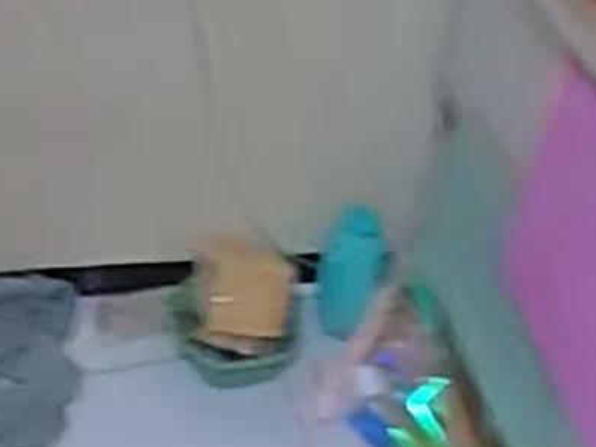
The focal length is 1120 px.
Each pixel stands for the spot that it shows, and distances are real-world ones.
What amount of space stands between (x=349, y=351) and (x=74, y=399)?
0.43 metres

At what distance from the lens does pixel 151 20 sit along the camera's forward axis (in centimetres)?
152.4

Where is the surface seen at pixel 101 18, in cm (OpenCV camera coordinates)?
(-26.4, -27.6, 148.1)

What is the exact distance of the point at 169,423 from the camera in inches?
66.49

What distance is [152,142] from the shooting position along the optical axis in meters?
1.73

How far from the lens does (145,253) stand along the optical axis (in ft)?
5.97

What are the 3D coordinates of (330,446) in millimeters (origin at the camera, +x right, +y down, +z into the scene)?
(43, 330, 1709)

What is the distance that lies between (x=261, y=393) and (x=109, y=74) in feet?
1.77

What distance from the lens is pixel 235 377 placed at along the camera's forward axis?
1.73m

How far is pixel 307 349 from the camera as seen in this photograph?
179.8cm

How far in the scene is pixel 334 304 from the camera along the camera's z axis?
1856 millimetres

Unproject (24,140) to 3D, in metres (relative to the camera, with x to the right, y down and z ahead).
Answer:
(-0.412, -0.125, 1.652)

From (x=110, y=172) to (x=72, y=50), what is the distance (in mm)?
272

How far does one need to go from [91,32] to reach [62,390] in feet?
1.78

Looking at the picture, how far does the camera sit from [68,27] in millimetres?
1477

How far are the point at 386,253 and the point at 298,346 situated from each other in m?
0.20

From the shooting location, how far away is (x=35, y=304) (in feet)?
5.77
